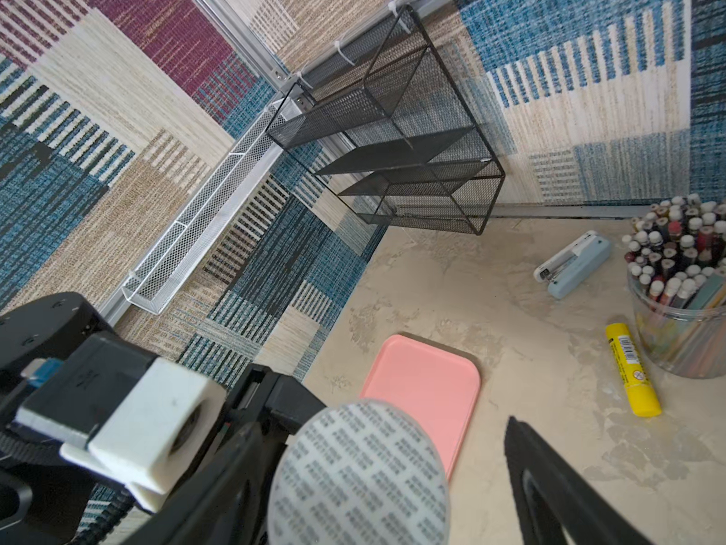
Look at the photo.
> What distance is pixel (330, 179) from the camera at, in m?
0.803 m
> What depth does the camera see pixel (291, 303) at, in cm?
79.1 cm
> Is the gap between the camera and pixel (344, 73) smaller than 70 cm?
yes
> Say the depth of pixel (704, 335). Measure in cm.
25.4 cm
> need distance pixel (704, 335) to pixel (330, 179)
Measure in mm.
730 mm
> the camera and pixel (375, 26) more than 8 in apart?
yes
